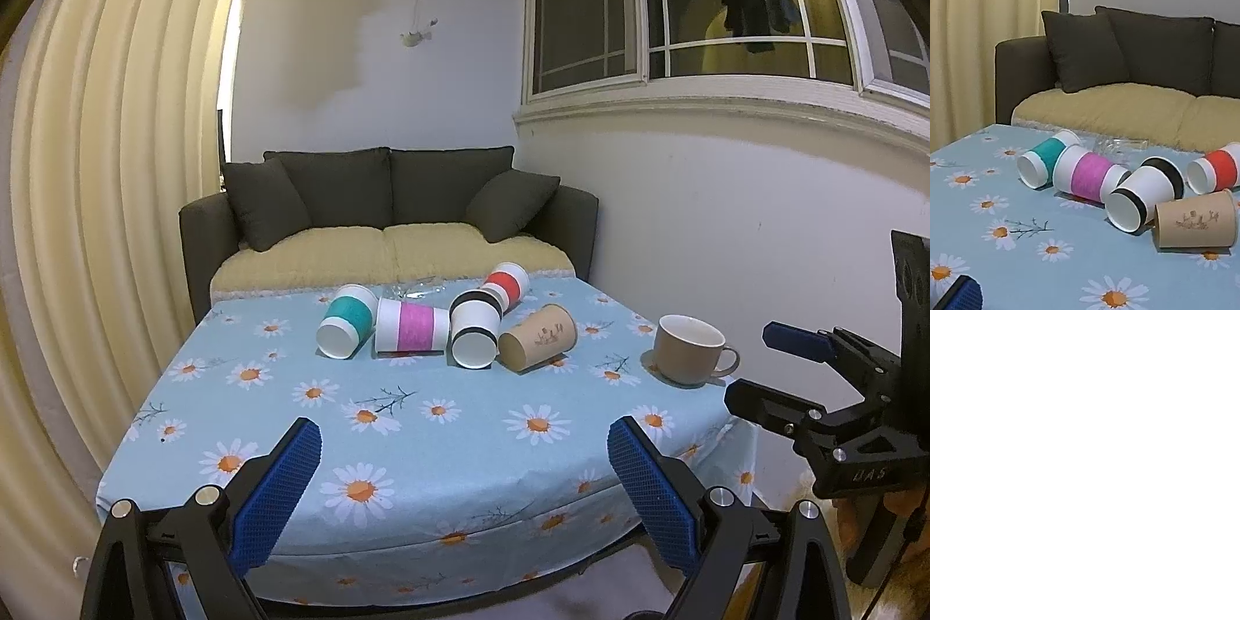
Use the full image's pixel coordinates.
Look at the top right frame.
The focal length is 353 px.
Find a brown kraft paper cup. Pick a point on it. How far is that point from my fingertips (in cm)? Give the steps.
Where the fingertips would meet: at (1124, 279), depth: about 12.9 cm
Brown kraft paper cup: at (1195, 228), depth: about 37.7 cm
Forward = object depth - fingertip depth = 37.7 - 12.9 = 24.8 cm
Right of the fingertips: about 8.0 cm
Down from the fingertips: about 1.3 cm
Distance = sqrt(forward^2 + right^2 + down^2) = sqrt(24.8^2 + 8.0^2 + 1.3^2) = 26.1 cm
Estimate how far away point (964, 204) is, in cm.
46.6
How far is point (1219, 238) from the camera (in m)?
0.380
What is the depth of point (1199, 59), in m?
1.396
